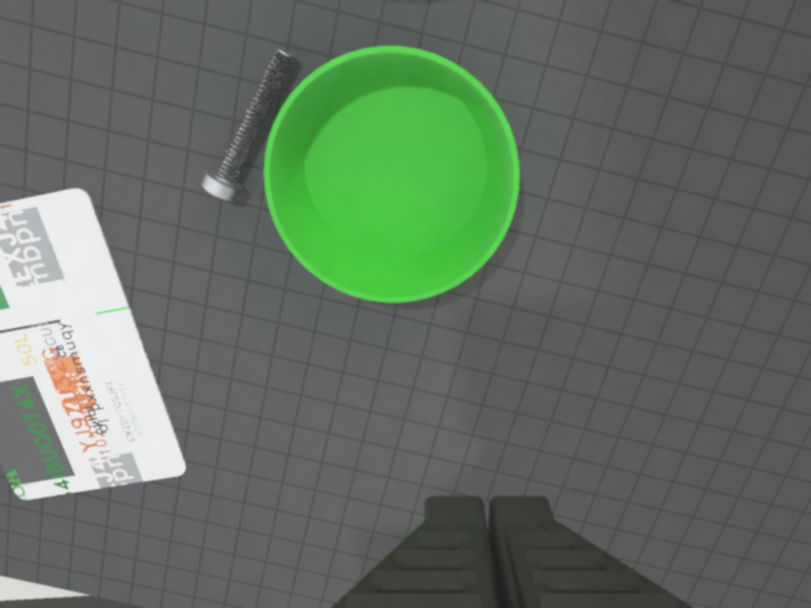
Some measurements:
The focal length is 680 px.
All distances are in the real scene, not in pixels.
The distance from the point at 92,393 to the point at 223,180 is 76 millimeters.
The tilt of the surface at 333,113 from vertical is 90 deg.
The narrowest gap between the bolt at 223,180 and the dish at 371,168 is 7 millimeters.
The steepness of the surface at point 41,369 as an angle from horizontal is 0 deg.
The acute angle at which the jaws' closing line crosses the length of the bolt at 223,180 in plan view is 59 deg.
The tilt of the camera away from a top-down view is 20 deg.
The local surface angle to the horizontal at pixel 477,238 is 75 deg.
